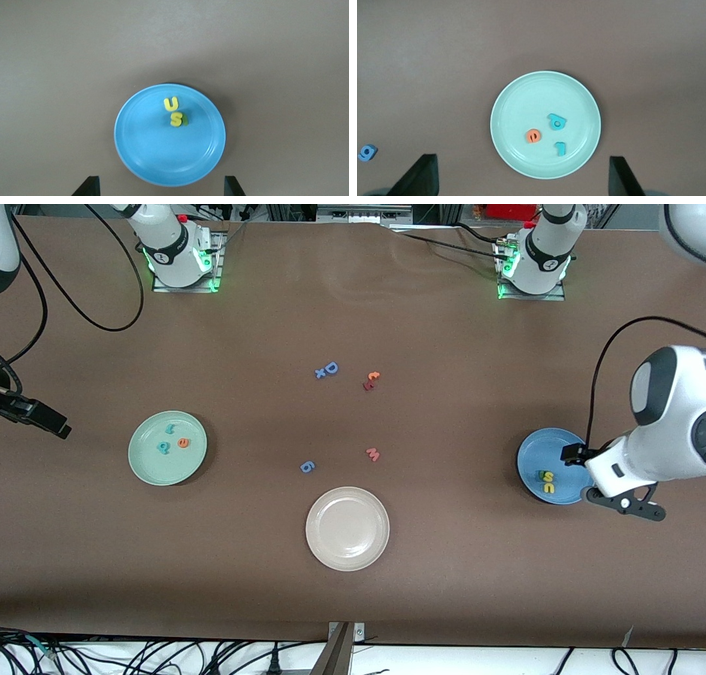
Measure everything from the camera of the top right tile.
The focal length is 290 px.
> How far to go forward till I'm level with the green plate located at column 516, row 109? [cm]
37.1 centimeters
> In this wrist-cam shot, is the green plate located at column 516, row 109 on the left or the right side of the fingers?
Left
